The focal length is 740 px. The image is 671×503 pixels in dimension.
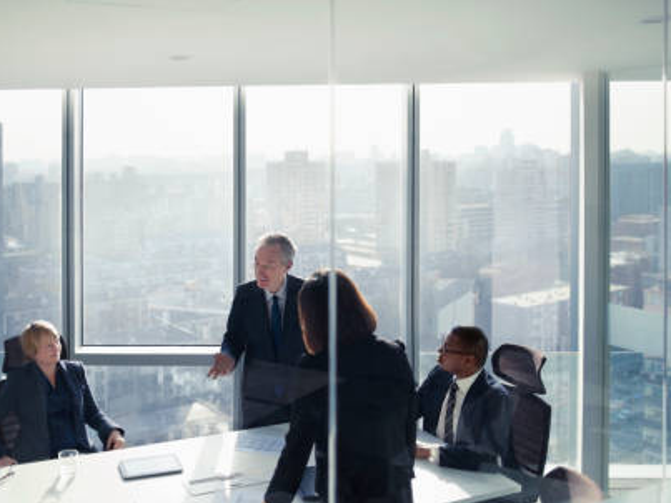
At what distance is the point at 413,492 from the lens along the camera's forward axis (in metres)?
2.57

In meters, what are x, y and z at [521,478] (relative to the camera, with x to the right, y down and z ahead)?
(0.71, 0.87, 2.87)

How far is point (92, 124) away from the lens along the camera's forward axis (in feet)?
15.3

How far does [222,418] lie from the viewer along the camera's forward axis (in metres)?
3.58

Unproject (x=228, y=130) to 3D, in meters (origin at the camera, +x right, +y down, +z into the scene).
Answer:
(-0.68, -0.78, 4.71)

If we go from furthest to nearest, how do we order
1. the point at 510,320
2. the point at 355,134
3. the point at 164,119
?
the point at 164,119, the point at 510,320, the point at 355,134

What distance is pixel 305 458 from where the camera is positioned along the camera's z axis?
8.06 feet

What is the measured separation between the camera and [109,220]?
16.6 ft

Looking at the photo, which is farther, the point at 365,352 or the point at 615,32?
the point at 615,32

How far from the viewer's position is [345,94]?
2408 millimetres

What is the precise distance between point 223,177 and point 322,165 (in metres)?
2.56

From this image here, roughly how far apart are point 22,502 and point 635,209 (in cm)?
278

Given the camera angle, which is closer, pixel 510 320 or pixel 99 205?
pixel 510 320

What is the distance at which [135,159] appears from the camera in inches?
188

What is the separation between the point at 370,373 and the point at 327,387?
15cm

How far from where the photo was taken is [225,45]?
11.2 feet

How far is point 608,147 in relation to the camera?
306cm

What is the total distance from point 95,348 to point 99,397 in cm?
110

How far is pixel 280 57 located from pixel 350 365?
1.39 metres

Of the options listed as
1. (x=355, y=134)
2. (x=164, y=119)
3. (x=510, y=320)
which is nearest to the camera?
(x=355, y=134)

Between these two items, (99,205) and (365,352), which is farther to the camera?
(99,205)

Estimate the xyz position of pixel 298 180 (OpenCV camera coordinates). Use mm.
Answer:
(-148, -286, 2965)

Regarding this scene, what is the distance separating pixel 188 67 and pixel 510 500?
8.77 ft
